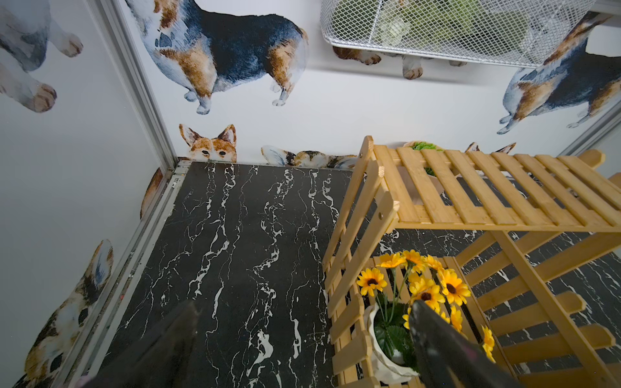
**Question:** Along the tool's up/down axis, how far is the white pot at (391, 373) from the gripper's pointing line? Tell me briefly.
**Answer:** Roughly 21.5 cm down.

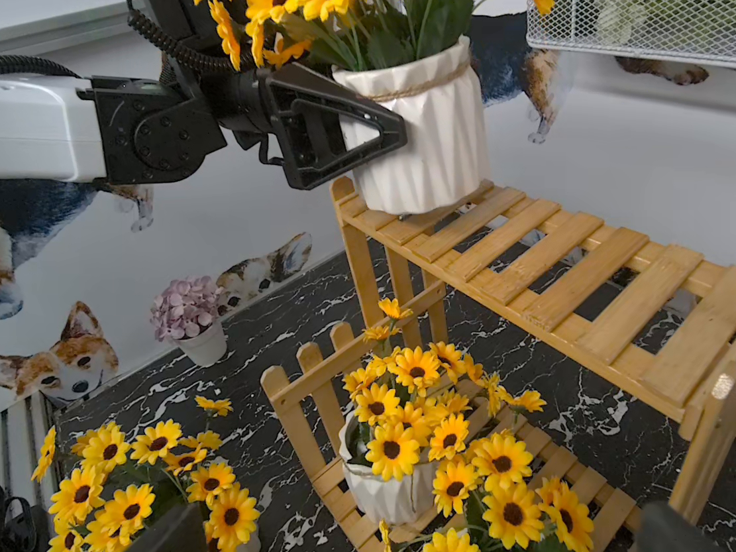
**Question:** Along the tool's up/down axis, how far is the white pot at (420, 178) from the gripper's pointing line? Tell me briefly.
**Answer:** Roughly 1.5 cm up.

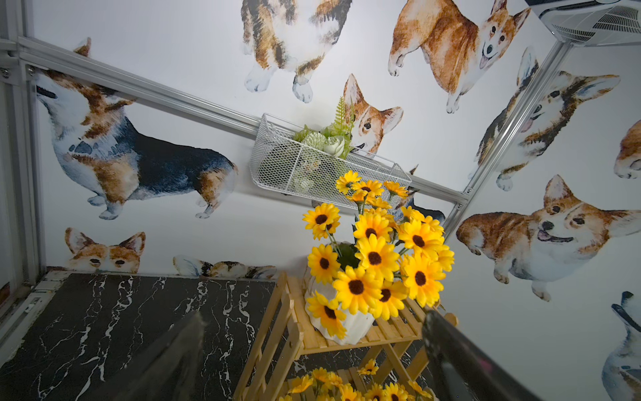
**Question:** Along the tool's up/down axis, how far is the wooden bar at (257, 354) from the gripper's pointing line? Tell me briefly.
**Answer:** Roughly 27.9 cm down.

